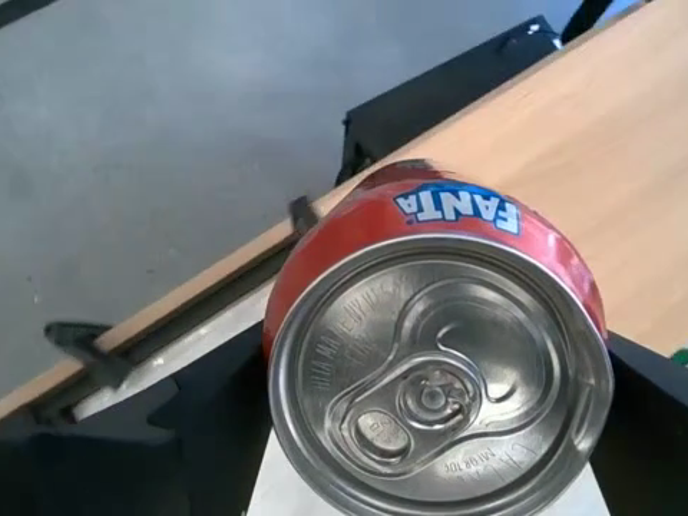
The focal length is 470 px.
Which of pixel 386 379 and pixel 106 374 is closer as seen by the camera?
pixel 386 379

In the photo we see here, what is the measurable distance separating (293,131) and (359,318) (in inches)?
52.49

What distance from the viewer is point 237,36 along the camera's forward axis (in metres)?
1.402

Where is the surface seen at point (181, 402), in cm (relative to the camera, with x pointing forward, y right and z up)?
(6.9, -2.4, -2.1)

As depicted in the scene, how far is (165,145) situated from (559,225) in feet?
4.084

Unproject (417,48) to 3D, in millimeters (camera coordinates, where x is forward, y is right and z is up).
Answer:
(1434, 229, 651)

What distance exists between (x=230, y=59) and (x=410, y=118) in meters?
0.775

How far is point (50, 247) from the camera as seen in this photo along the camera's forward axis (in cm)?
124.3

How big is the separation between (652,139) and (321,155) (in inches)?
42.87

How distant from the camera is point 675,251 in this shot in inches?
11.41

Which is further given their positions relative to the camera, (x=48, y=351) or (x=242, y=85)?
(x=242, y=85)

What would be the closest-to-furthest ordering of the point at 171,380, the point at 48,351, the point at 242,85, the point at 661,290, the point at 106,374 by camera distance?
the point at 171,380 < the point at 661,290 < the point at 106,374 < the point at 48,351 < the point at 242,85

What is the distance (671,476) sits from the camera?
6.4 centimetres

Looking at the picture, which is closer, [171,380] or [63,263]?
[171,380]

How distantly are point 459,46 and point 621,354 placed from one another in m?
1.552

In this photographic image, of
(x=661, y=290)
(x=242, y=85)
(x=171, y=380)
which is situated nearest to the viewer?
(x=171, y=380)

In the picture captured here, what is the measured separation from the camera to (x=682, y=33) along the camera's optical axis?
0.321 m

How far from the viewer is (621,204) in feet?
0.967

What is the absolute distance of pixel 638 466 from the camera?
0.234ft

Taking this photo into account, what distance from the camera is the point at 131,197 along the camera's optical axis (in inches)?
50.48

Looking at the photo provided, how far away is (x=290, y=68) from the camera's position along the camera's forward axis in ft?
4.560

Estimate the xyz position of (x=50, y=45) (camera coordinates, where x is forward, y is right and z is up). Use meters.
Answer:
(1.361, -0.848, 0.616)

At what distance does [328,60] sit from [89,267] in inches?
35.25
